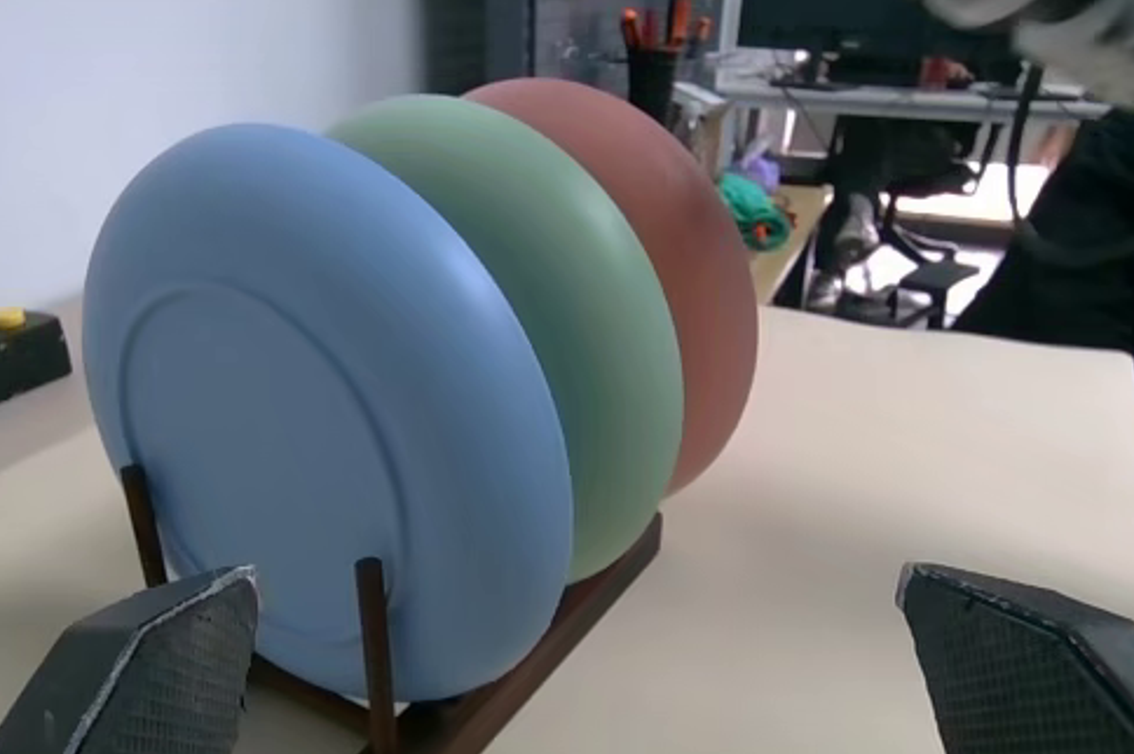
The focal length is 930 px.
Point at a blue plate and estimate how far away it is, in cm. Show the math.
Location: (315, 371)
Opposite edges: (176, 148), (481, 683)
Apparent size = √((481 - 176)² + (683 - 148)²) = 616 px
True size ≈ 18.1 cm
Distance from the camera = focal length · true size / apparent size = 930 · 18.1 / 616 = 27.3 cm
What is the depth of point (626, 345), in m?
0.28
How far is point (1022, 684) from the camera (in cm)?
7.9
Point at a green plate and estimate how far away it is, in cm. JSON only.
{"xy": [544, 225], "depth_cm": 27.3}
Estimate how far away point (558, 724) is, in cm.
33.3
